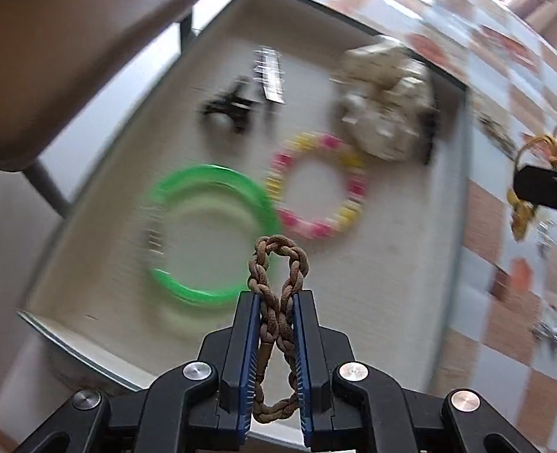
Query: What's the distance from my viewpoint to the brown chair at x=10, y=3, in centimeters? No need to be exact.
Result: 36 cm
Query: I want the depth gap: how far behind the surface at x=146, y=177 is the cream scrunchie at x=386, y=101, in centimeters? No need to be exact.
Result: 3 cm
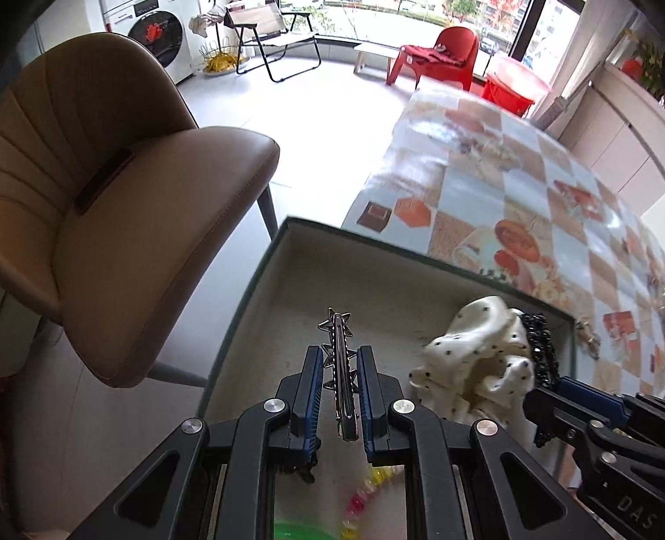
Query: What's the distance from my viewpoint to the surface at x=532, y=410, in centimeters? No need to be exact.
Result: 9 cm
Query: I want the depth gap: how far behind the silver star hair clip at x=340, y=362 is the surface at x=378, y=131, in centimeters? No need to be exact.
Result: 103 cm
